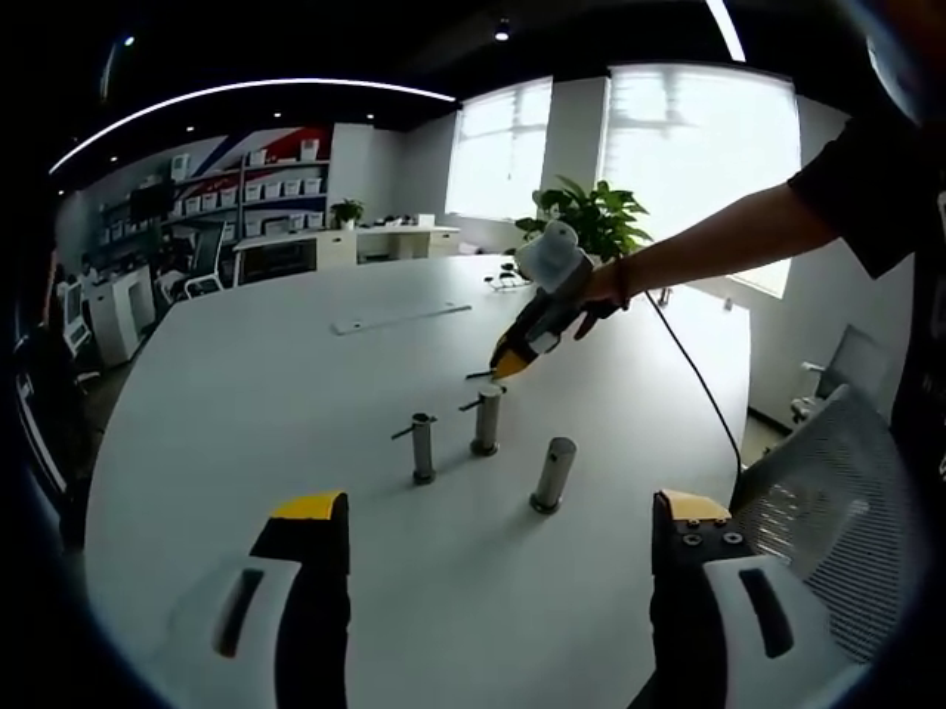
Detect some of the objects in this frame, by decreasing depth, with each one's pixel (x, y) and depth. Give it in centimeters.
1. white storage box: [252, 225], 350.2 cm
2. white storage box: [308, 148], 349.6 cm
3. green potted plant: [345, 213], 286.0 cm
4. green potted plant: [603, 219], 80.5 cm
5. metal cylinder: [485, 443], 27.6 cm
6. metal cylinder: [424, 471], 23.7 cm
7. metal cylinder: [560, 454], 19.9 cm

